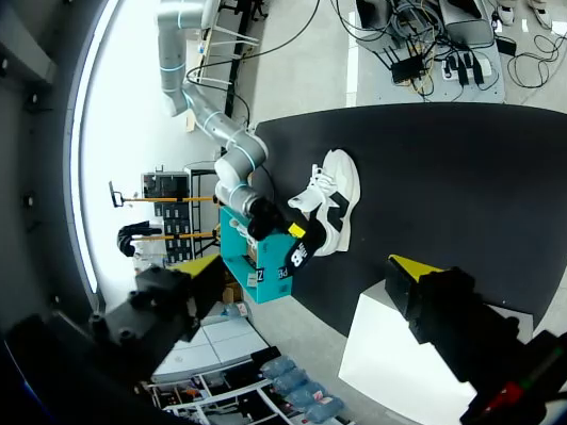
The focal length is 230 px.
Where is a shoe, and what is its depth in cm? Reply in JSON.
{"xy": [331, 193], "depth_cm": 55.4}
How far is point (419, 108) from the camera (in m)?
0.44
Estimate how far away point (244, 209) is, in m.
0.66
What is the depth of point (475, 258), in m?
0.33
